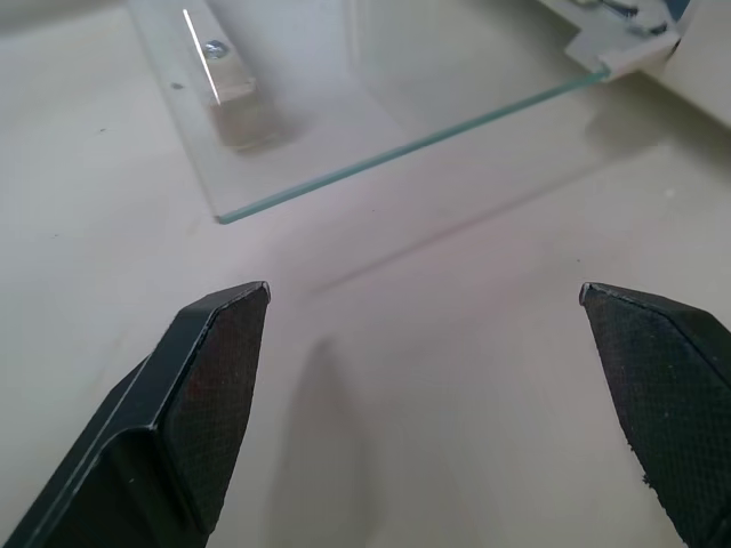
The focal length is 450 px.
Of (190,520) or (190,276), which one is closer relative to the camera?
(190,520)

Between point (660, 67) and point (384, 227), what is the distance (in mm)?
105

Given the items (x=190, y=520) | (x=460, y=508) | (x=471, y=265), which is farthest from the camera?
(x=471, y=265)

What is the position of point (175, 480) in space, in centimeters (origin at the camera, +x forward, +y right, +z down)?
(6.1, -2.5, 2.8)

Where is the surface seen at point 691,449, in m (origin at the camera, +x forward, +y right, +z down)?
(0.067, 0.050, 0.026)

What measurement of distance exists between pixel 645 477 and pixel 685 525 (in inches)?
0.81

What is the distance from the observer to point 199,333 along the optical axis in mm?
71

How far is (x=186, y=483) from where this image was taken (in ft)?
0.204

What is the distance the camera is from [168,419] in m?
0.059

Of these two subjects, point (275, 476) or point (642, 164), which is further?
point (642, 164)

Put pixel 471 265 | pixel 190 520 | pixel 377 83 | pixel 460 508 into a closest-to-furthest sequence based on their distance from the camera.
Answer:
pixel 190 520 → pixel 460 508 → pixel 471 265 → pixel 377 83

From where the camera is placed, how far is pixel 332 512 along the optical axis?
102mm

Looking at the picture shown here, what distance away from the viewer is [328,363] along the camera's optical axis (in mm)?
124

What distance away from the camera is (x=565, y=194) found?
155mm

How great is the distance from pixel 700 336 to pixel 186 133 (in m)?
0.177

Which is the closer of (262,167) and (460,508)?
(460,508)

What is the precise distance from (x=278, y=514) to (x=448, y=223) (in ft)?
0.325

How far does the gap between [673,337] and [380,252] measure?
0.087 m

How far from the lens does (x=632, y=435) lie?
0.082 m

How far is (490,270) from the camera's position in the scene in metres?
0.139

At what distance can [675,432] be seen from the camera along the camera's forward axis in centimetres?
7.0

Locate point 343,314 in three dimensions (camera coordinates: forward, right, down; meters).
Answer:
(0.132, -0.005, 0.012)

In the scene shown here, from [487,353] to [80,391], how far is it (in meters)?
0.111
